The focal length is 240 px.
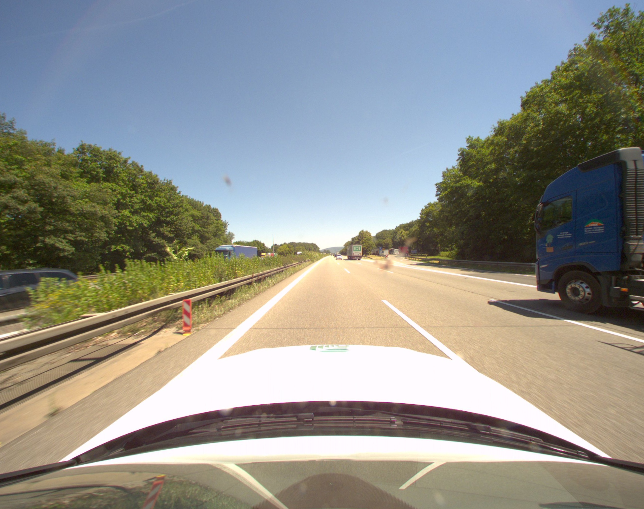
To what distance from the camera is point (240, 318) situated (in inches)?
234

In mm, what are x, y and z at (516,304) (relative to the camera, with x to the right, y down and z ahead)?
(5720, 1446, 7080)

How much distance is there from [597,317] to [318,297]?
23.4 feet

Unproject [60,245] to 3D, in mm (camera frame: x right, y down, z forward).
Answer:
(-29435, -979, 28079)

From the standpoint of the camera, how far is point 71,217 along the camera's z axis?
98.7ft

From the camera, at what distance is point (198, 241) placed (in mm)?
58614

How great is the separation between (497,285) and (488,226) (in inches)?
1073

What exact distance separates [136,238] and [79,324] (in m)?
60.2

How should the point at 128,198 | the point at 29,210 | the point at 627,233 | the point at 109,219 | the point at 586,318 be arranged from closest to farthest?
the point at 627,233, the point at 586,318, the point at 29,210, the point at 109,219, the point at 128,198

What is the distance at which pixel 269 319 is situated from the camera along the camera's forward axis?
583 cm

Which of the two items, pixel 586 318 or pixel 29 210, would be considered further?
pixel 29 210

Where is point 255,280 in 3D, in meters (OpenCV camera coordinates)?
(-2.82, 1.11, 10.47)

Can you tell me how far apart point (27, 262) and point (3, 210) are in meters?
6.40

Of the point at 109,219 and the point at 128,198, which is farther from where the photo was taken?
the point at 128,198

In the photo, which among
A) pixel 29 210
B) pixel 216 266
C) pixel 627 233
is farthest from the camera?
pixel 29 210

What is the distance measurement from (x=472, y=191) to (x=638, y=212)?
2807 cm

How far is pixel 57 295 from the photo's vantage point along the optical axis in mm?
5213

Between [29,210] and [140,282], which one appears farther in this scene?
[29,210]

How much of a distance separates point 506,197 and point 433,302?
79.2ft

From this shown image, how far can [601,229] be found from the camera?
5437 mm

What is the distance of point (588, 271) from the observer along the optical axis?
5703mm

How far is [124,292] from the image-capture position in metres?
5.74

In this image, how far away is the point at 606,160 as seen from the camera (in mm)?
5395
